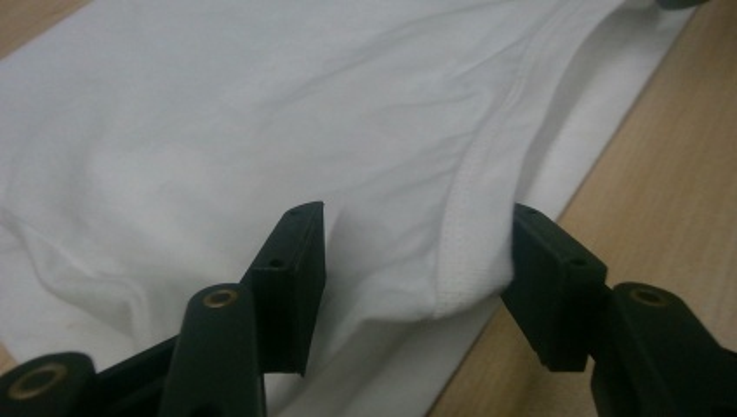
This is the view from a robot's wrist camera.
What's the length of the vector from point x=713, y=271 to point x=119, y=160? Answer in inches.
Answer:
7.8 in
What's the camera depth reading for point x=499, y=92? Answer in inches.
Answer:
5.0 in
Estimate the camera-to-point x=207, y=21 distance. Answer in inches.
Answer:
7.1 in
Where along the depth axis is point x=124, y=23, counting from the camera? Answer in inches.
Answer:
7.5 in
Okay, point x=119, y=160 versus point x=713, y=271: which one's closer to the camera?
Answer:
point x=713, y=271
